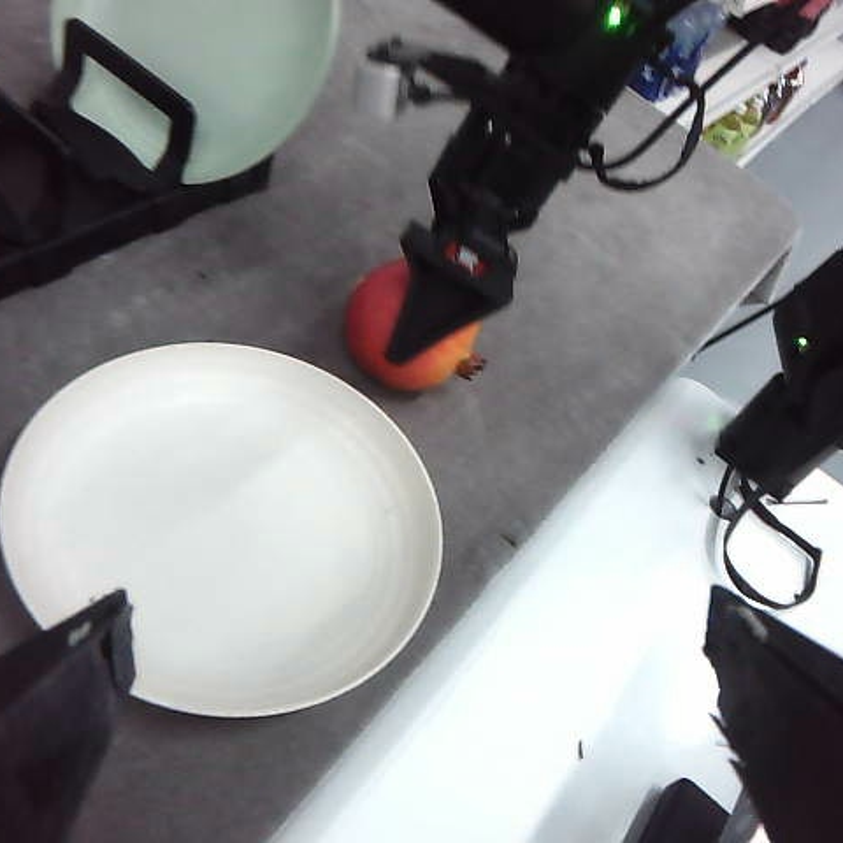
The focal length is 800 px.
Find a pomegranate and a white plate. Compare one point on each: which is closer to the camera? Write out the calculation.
Pomegranate: at (376, 299), depth ≈ 46.0 cm
White plate: at (216, 482), depth ≈ 40.9 cm
Depths: 40.9 < 46.0
Closer to the camera: white plate
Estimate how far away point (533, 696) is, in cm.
39.8
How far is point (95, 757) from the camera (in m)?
0.108
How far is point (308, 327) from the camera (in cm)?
50.8
